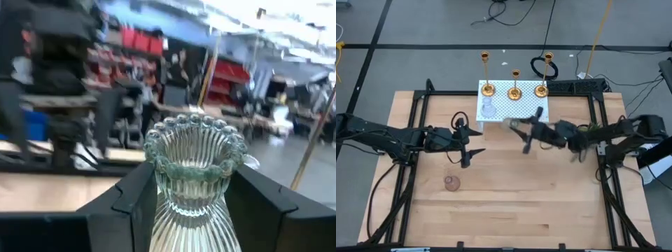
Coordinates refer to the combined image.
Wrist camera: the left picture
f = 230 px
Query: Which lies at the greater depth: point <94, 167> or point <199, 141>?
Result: Point <94, 167>.
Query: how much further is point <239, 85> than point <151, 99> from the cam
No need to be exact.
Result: 2.7 meters.
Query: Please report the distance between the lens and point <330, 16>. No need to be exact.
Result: 4.1 meters.
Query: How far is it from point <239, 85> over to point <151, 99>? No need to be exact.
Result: 3.3 meters.
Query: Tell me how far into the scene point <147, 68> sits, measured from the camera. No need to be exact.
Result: 2.2 meters.
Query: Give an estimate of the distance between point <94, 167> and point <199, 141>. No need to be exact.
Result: 0.5 meters.
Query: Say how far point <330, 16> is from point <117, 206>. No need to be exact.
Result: 5.4 meters.
